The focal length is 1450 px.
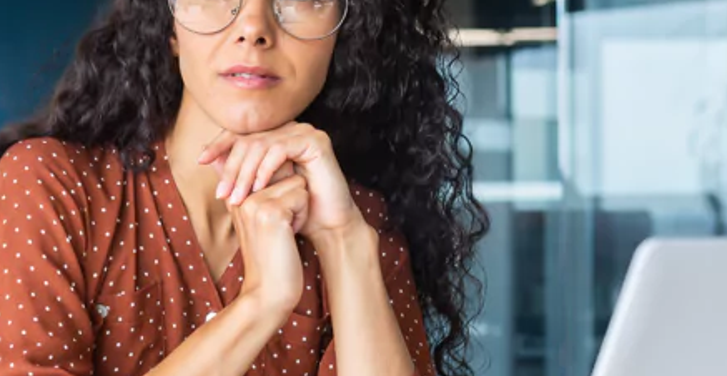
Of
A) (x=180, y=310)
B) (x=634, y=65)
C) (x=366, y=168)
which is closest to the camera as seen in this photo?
(x=180, y=310)

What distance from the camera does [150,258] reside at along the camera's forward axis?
161 centimetres

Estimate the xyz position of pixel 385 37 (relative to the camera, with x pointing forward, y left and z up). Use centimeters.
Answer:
(185, -3, 19)

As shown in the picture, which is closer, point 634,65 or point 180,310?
point 180,310

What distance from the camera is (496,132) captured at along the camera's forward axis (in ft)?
12.3

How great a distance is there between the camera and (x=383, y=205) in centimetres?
183

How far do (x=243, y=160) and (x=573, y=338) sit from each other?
94.3 inches

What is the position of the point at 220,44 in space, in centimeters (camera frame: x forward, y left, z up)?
(155, 15, 15)

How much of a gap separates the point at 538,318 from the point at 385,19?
2.04 metres

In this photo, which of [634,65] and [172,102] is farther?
[634,65]

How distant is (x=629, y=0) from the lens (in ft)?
12.0

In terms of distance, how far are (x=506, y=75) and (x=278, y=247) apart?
95.6 inches

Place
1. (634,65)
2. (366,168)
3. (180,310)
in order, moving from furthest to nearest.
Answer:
(634,65) → (366,168) → (180,310)

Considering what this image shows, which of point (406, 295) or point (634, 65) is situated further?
point (634, 65)

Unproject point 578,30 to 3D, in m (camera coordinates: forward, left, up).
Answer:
(3.68, -0.52, 0.39)

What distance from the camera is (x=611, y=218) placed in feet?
12.1

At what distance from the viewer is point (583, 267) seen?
369 cm

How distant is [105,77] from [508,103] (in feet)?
6.87

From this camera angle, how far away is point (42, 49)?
3643 millimetres

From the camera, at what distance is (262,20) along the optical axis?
157cm

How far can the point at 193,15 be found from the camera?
61.5 inches

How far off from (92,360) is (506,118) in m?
2.33

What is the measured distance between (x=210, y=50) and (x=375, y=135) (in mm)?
375
